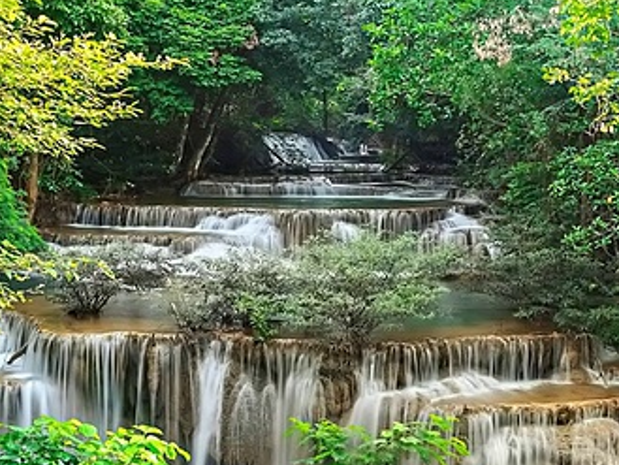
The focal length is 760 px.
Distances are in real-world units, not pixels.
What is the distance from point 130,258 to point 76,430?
266 inches

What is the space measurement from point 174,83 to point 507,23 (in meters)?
8.72

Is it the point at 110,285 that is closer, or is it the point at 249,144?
the point at 110,285

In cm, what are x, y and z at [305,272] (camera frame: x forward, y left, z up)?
(885, 5, -46)

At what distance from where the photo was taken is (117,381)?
8.19 m

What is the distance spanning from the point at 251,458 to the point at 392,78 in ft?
22.6

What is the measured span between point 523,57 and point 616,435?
5367mm

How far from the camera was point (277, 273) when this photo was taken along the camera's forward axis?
897 centimetres

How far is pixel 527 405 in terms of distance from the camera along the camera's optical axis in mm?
7703

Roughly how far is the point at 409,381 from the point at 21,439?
5735 mm

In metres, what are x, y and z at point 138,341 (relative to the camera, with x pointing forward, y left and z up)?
(8.24, 1.90, -1.21)

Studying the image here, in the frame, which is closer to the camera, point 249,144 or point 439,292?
point 439,292

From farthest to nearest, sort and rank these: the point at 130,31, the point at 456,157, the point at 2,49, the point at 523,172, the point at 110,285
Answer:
1. the point at 456,157
2. the point at 130,31
3. the point at 523,172
4. the point at 110,285
5. the point at 2,49

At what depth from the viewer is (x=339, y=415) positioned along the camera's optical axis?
8.00 metres

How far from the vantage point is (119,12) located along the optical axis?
13260 mm

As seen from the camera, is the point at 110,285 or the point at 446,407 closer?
the point at 446,407

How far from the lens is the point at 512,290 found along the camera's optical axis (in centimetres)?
1006

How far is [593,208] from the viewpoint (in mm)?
10341

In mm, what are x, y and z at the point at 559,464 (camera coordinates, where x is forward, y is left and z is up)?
(7373, -2329, -2181)

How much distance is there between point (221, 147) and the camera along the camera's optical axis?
2317cm

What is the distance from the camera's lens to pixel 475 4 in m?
10.8

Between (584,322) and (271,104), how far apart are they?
47.6 ft

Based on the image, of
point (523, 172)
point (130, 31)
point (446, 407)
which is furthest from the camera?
point (130, 31)
